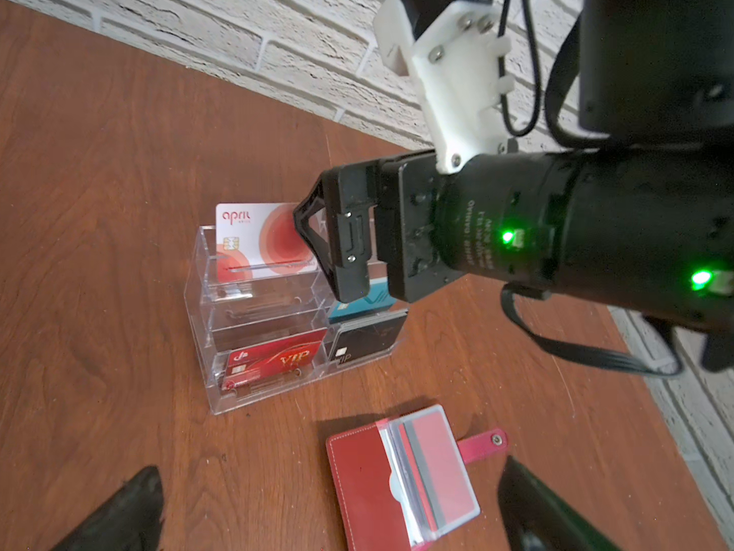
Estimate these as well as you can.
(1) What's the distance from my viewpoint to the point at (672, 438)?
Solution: 63.8 cm.
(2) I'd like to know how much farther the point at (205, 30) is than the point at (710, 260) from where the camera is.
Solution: 29.0 cm.
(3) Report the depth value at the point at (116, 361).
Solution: 23.8 cm.
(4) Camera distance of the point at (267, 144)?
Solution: 43.2 cm.
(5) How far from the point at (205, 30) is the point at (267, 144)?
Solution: 14.2 cm.
